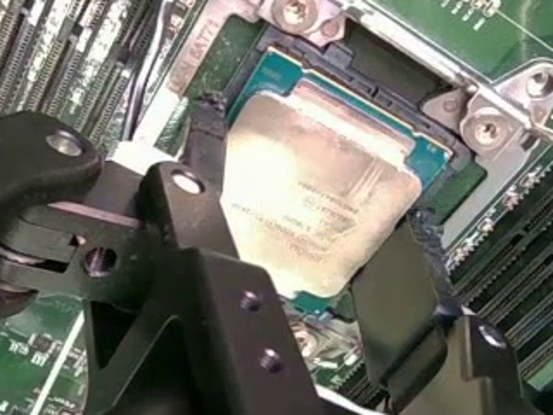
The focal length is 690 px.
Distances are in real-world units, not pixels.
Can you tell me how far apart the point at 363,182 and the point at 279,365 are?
2.95 inches

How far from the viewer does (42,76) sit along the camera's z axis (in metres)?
0.14

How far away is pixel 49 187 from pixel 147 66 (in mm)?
53

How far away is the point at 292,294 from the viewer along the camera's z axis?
0.16 meters

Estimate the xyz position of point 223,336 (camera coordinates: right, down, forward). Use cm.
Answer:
(-0.6, 1.4, 7.6)

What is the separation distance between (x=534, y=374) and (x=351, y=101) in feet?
0.31

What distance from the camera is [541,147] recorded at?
0.492ft

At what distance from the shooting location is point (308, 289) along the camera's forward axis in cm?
16.0

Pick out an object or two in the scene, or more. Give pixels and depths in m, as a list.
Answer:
- cpu (324, 187): 0.146 m

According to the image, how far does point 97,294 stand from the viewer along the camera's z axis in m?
0.10

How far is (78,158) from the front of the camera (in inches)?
4.04

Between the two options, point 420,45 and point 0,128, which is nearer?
point 0,128

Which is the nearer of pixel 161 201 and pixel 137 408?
pixel 137 408

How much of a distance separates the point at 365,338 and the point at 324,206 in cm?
2.9

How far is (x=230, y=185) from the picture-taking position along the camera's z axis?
14.6cm

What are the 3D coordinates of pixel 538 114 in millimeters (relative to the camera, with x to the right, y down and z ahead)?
(54, -19, 145)

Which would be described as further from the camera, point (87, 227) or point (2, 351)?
point (2, 351)

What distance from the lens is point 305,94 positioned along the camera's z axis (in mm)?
140
